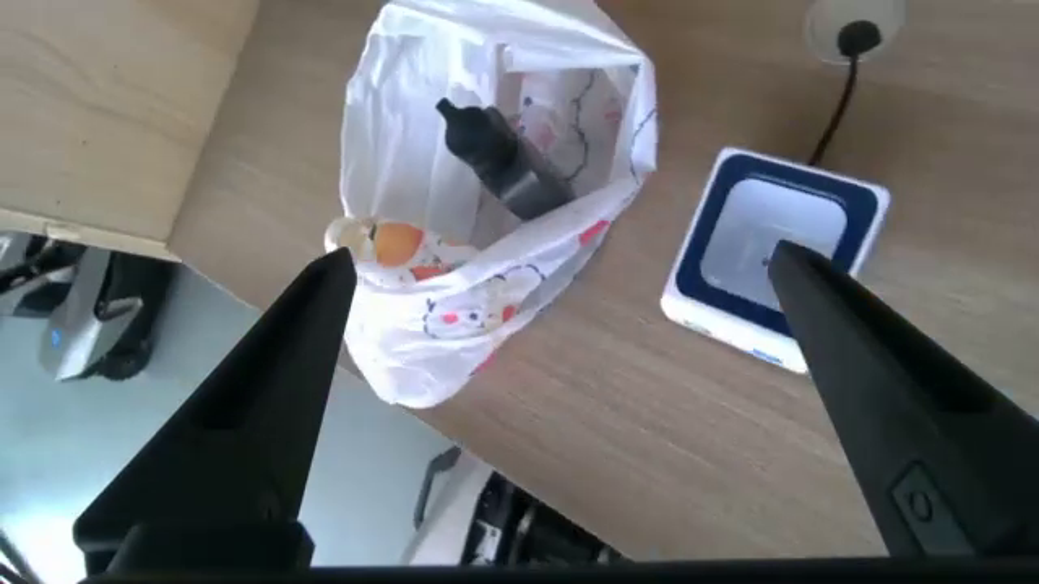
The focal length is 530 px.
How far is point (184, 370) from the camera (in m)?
1.608
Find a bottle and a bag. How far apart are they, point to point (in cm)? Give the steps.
Bottle: pixel (521, 179), depth ≈ 34.6 cm
Bag: pixel (463, 270), depth ≈ 33.5 cm
Difference in the image plane ≈ 7.0 cm
Depth difference = 34.6 - 33.5 = 1.1 cm
Straight-line distance = √(difference in the image plane² + depth difference²) = √(7.0² + 1.1²) = 7.1 cm
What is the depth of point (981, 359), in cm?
30.0
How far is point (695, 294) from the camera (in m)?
0.312
